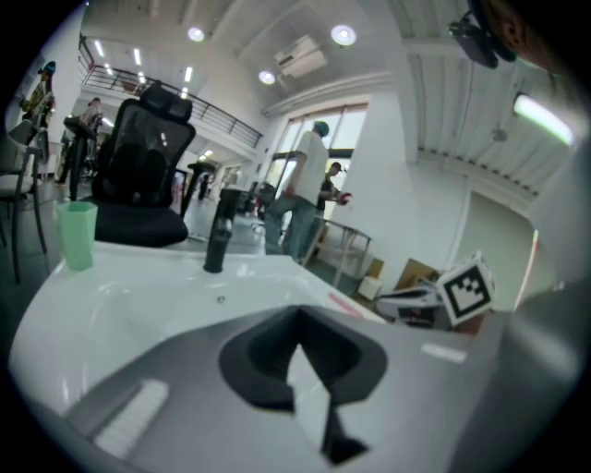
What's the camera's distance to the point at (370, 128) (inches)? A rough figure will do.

98 in

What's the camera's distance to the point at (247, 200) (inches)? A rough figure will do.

192 in

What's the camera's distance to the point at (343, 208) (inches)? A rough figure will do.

110 in

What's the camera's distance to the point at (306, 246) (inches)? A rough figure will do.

78 in

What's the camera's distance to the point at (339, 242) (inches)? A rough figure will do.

109 in

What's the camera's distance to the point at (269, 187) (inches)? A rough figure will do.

120 in

